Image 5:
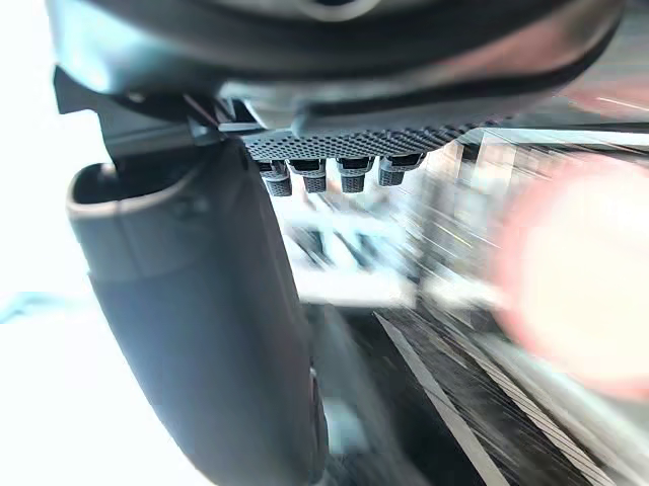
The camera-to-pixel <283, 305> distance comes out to 6.5 centimetres.
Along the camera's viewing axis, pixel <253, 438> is 6.4 centimetres out.
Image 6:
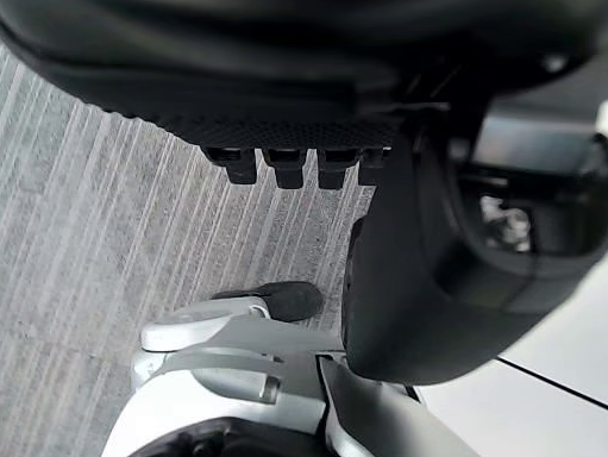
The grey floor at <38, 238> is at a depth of 58.2 centimetres.
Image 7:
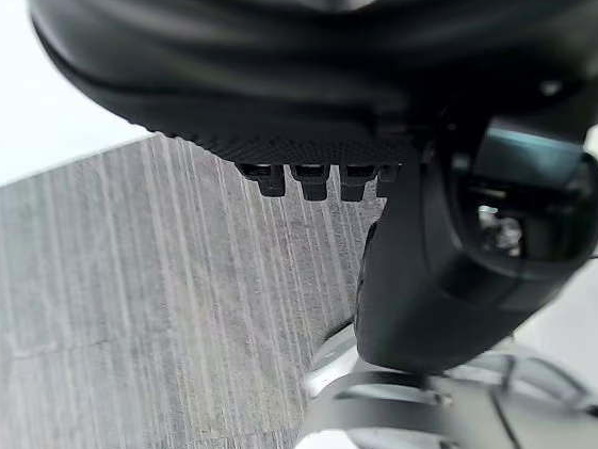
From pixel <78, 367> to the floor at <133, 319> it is 17.3 centimetres.
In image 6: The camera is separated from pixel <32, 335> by 57.4 centimetres.
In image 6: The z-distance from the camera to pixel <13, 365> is 56.9 centimetres.
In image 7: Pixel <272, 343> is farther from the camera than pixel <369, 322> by 51.1 centimetres.
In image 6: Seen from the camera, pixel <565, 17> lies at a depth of 4.0 centimetres.
